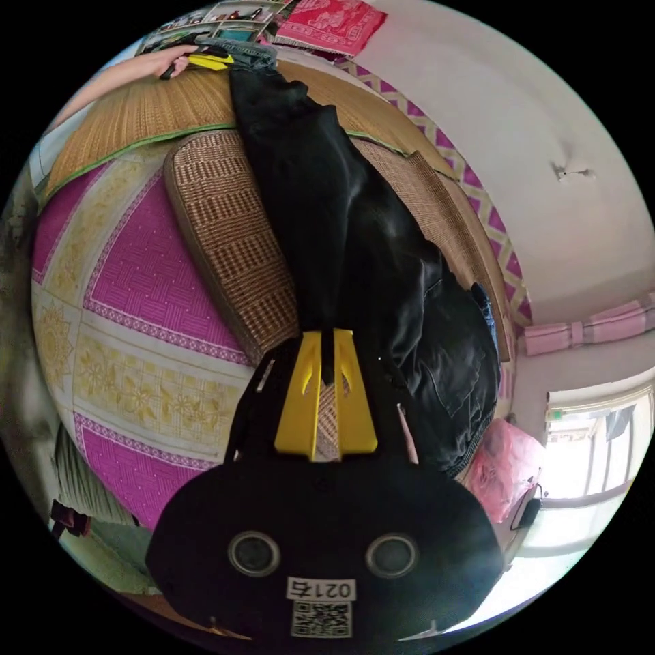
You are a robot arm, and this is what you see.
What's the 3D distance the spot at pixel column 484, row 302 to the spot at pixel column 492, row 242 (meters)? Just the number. 1.46
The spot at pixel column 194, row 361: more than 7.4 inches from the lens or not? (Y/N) N
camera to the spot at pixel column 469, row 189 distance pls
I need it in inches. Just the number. 45
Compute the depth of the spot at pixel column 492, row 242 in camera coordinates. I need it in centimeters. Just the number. 124
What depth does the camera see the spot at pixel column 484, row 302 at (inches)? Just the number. 17
